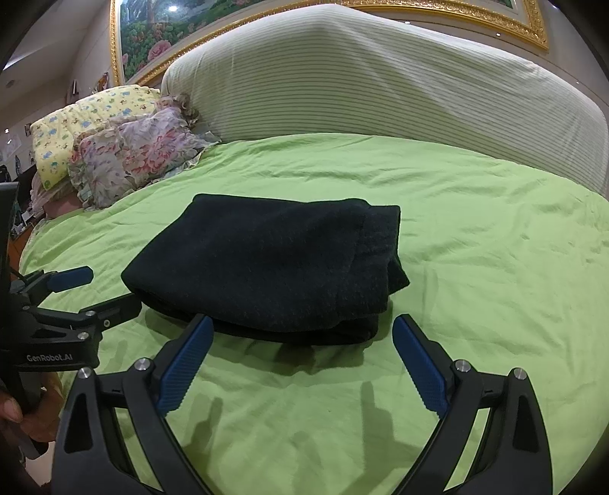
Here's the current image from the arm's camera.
Can you tell how far the spot at (145, 370) is from the camera in meters?
Answer: 0.066
The spot at (276, 358) is how far from the spot at (370, 439) in meters?
Answer: 0.093
Report the depth value at the spot at (352, 222). Measure in meters.
Answer: 0.179
What depth does the camera see the spot at (415, 397) at in meters?
Answer: 0.120
I need to know which of the spot at (309, 187) and the spot at (370, 439) is farther from the camera.
Answer: spot at (309, 187)
